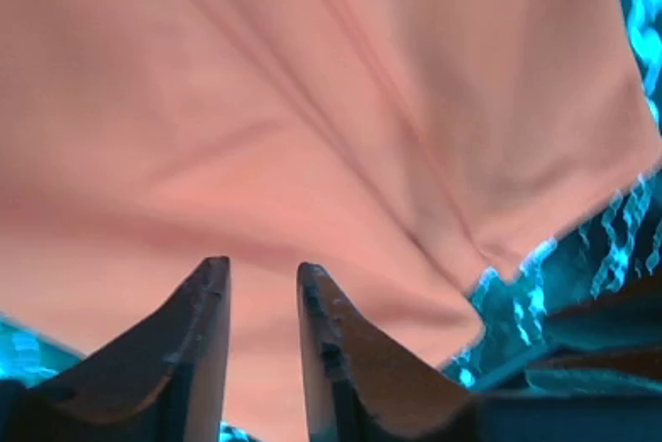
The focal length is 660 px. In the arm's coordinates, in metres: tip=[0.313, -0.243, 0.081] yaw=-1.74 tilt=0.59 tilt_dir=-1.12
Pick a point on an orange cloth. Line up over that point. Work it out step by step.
Orange cloth: at (75, 38)
Where the gripper would land: (168, 161)
Offset right in the picture ≈ -0.021 m
Offset up in the picture ≈ 0.040 m
Picture right, in the arm's axes = (cos(yaw), sin(yaw)) = (cos(-1.74), sin(-1.74)) = (-0.168, -0.986)
Picture up, in the arm's axes = (-sin(yaw), cos(yaw)) = (0.986, -0.168)
Move = offset right × picture right + offset up × picture up = -0.021 × (-0.168, -0.986) + 0.040 × (0.986, -0.168) = (0.043, 0.014) m
New position = tip + move = (0.313, -0.243) + (0.043, 0.014) = (0.356, -0.229) m
Length of the move = √(0.043² + 0.014²) = 0.045 m
Lined up before the move (within 0.02 m)? 0.045 ≥ 0.02, so no
